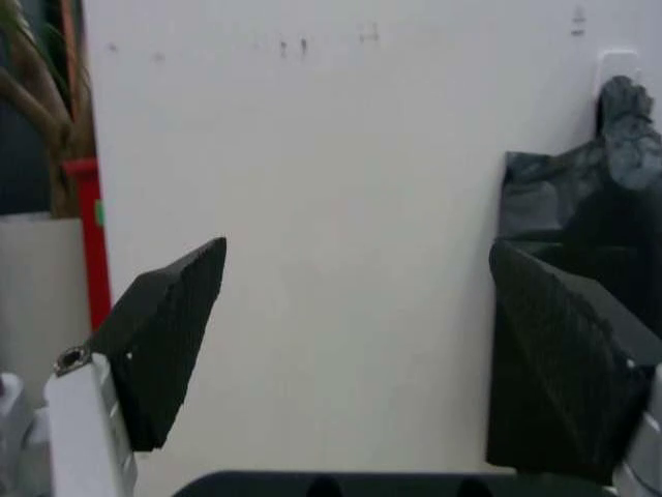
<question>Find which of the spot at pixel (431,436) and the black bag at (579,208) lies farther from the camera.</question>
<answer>My answer is the spot at pixel (431,436).</answer>
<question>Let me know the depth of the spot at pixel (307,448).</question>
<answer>It's 53 cm away.</answer>
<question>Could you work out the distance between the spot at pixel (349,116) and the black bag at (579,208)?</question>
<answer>approx 31 cm</answer>
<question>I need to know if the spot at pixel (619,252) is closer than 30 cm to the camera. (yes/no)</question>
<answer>No</answer>
